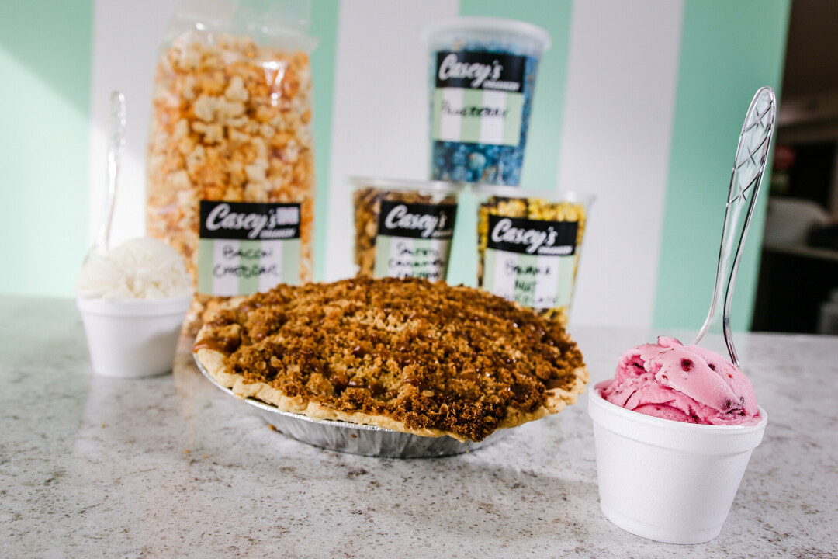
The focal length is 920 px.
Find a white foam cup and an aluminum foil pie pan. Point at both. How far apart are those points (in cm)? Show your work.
White foam cup: pixel (667, 471), depth ≈ 45.8 cm
Aluminum foil pie pan: pixel (356, 433), depth ≈ 53.4 cm
Difference across the image ≈ 16.0 cm
Depth difference = 53.4 - 45.8 = 7.6 cm
Distance = sqrt(difference across the image^2 + depth difference^2) = sqrt(16.0^2 + 7.6^2) = 17.7 cm
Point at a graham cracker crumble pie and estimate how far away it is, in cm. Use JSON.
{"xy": [395, 355], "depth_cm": 54.7}
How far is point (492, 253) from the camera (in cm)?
75.0
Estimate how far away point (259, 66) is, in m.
0.754
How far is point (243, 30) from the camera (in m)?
0.767
